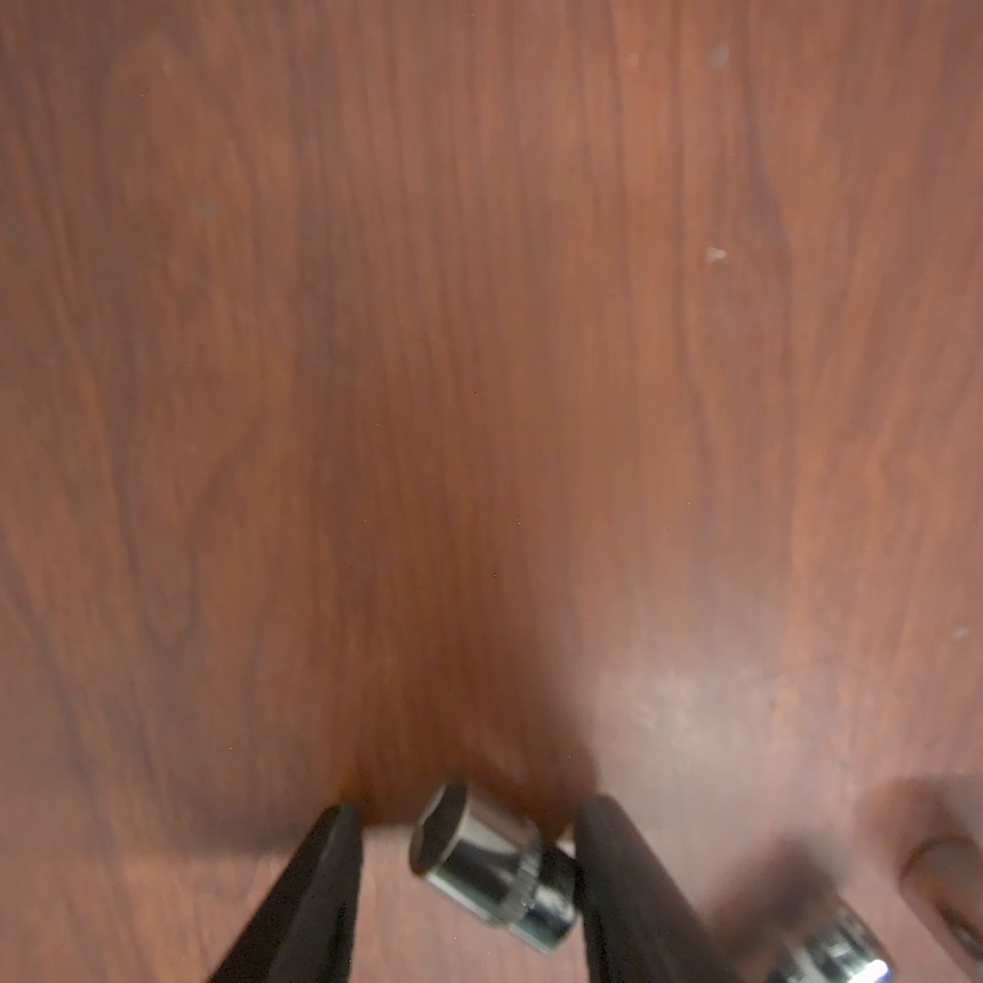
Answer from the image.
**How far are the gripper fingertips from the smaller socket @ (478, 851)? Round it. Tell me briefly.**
The straight-line distance between the gripper tips and the smaller socket @ (478, 851) is 1 centimetre.

